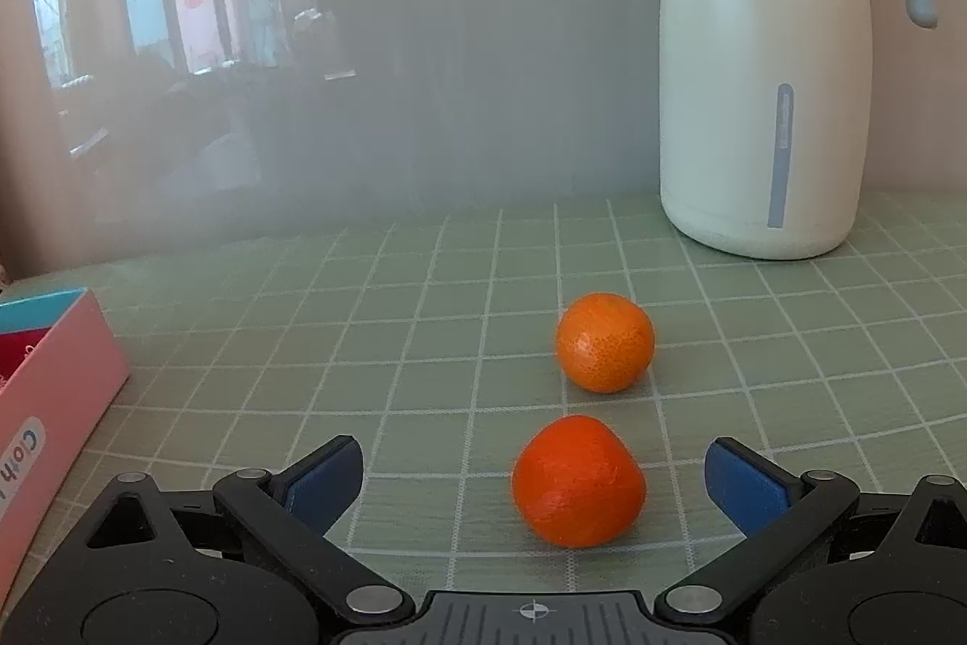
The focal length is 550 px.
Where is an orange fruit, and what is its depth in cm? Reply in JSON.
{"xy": [577, 487], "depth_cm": 14.4}
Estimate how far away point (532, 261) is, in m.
0.317
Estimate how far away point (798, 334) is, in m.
0.235
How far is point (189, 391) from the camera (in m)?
0.239
